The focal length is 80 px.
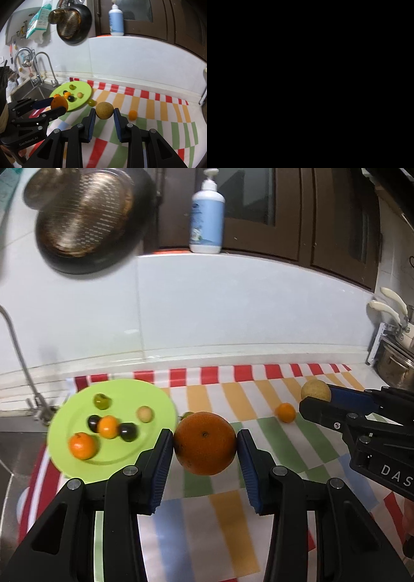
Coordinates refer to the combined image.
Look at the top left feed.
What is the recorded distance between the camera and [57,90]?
0.386m

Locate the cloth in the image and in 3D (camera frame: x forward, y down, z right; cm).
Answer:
[149,110], at (27.3, 8.3, 17.4)

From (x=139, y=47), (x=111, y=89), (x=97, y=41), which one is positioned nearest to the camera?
(x=139, y=47)

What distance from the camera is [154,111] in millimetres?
262

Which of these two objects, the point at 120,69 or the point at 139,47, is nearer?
the point at 139,47

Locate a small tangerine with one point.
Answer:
(56, 95)

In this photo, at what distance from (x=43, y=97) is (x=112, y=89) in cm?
44.0

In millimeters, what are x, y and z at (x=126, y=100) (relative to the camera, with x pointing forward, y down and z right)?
(328, 48, 91)

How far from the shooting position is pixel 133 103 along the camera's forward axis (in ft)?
1.020

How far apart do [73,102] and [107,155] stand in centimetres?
24.9

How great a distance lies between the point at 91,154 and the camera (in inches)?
6.22

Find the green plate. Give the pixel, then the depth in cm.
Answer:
[85, 89], 38.3 cm

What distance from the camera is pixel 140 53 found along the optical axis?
28.0 centimetres

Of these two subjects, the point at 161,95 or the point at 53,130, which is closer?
the point at 53,130

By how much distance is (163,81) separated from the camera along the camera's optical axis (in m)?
0.300

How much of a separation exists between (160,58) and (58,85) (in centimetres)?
57.2

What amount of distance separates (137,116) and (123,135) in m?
0.221

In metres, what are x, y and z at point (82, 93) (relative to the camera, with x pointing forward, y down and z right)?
(0.343, 0.022, -0.099)

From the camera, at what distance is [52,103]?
139mm

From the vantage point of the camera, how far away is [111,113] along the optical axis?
0.363ft
